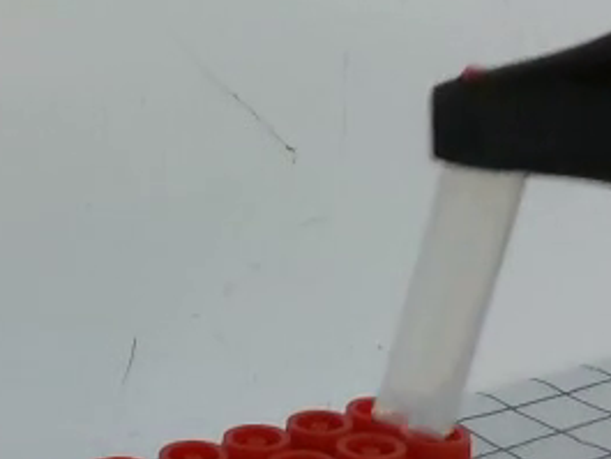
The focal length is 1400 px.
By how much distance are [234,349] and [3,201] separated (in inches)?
7.44

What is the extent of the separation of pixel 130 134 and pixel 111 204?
0.133ft

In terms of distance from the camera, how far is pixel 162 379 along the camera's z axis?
0.830 metres

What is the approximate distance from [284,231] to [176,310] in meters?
0.088

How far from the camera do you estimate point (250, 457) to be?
0.589 meters

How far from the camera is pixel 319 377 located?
90.6 centimetres

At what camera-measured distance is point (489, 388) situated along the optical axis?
1.005 metres

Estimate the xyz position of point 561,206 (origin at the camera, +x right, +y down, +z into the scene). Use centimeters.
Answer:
(17.8, -1.6, 101.0)

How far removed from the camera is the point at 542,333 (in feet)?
3.371

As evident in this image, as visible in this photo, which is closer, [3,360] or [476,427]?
[3,360]

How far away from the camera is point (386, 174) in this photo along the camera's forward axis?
2.968 feet

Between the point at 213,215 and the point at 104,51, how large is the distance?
0.125 metres

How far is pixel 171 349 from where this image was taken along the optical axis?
0.829 meters

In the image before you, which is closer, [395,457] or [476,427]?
[395,457]

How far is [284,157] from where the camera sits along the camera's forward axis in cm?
85.2

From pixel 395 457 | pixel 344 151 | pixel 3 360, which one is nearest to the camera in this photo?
pixel 395 457

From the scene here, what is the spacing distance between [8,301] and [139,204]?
95mm

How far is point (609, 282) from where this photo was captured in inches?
41.70

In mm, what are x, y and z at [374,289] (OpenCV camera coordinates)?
(45, 39, 920)

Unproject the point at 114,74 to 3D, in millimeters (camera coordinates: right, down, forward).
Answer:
(-105, -86, 766)

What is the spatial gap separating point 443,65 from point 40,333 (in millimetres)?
321

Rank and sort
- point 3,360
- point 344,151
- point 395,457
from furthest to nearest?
point 344,151
point 3,360
point 395,457
